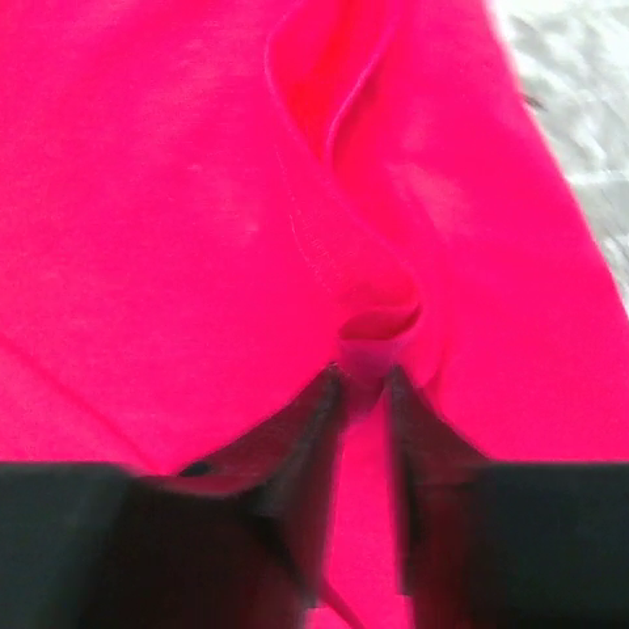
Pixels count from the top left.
Centering the tool tip on the red fabric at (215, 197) calls for a sideways translation of 4.7 cm left.
Projected onto the approach axis, the distance from the fingertips to the red fabric comes to 4.9 cm.
